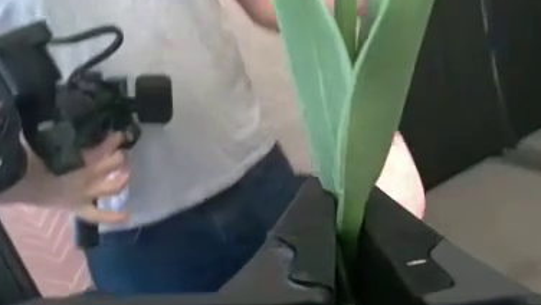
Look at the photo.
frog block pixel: no frog block visible
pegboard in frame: no
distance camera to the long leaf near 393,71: 8.4 cm
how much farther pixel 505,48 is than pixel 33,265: 69.5 cm
